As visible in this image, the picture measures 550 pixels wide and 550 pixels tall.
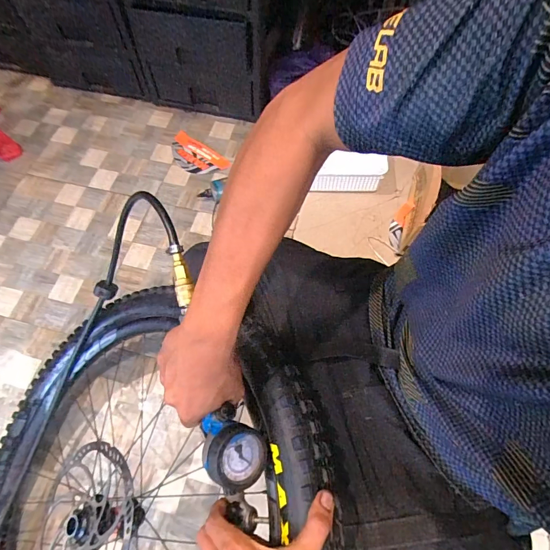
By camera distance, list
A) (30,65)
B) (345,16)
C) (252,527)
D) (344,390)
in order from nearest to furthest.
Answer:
(252,527) < (344,390) < (345,16) < (30,65)

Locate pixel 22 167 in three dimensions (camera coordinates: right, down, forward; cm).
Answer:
(-74.0, -31.6, 106.3)

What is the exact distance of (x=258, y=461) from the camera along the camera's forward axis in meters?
0.394

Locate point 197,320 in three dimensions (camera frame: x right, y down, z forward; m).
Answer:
(-0.076, 0.045, 0.356)

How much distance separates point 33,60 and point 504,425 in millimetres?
1543

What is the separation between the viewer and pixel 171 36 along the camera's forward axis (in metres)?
0.935

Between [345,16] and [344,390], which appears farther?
[345,16]

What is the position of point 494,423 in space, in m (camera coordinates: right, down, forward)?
(0.181, 0.123, 0.300)

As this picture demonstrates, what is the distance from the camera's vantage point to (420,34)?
8.99 inches

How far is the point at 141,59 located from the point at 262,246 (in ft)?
3.234

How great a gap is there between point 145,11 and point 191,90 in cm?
22.8

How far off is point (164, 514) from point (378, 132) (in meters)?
0.751

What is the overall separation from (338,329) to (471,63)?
346 mm

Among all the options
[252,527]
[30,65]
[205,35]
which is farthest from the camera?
[30,65]

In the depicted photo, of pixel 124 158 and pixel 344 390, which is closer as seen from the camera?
pixel 344 390

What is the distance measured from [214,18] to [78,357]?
81.6cm

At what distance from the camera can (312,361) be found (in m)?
0.478

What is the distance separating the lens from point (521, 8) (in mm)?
185

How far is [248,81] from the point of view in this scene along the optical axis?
103.7cm

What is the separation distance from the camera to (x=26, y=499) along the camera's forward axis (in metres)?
0.657

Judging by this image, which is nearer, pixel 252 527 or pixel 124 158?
pixel 252 527

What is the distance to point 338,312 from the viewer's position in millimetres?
509

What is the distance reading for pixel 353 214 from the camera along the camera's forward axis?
964 millimetres
